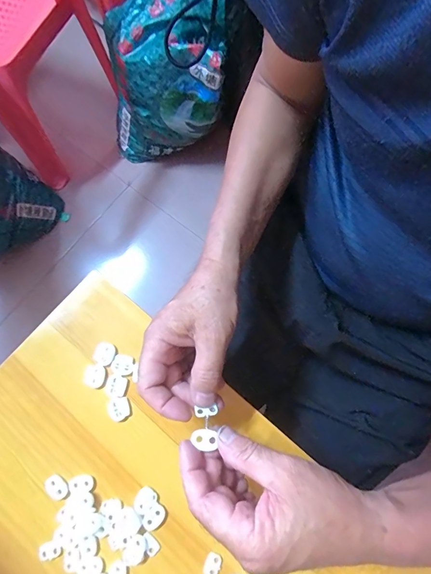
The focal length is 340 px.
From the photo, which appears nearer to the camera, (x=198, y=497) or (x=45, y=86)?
(x=198, y=497)

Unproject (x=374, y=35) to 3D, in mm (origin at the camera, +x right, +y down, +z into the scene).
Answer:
(90, -142, 194)

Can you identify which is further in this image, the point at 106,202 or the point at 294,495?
the point at 106,202

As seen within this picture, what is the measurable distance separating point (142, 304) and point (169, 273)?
12.2 cm

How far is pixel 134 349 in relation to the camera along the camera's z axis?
0.364 metres

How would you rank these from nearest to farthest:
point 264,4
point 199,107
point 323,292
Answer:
point 264,4, point 323,292, point 199,107

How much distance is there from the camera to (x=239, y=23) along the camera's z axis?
0.687 metres

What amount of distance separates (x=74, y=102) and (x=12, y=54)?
0.302m

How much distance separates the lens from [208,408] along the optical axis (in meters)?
0.280

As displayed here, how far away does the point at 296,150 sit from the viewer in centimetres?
35.5

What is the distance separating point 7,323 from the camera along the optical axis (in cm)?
89.4

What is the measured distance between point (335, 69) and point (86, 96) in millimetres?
1010

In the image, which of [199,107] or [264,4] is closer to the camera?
[264,4]

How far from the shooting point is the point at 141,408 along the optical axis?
1.129 ft

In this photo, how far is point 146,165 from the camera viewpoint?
951 millimetres

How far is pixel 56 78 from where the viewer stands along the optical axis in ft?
2.794

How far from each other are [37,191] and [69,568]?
0.806 m

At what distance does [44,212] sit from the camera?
875mm

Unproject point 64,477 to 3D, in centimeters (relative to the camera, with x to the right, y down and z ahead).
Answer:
(-14.4, 18.2, 32.6)

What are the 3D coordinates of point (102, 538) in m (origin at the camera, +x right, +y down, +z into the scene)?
(-0.103, 0.230, 0.313)

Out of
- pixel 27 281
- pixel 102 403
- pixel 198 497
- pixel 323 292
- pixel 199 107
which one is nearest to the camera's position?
pixel 198 497

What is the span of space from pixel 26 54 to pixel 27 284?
1.742ft

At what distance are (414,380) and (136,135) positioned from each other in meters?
0.826
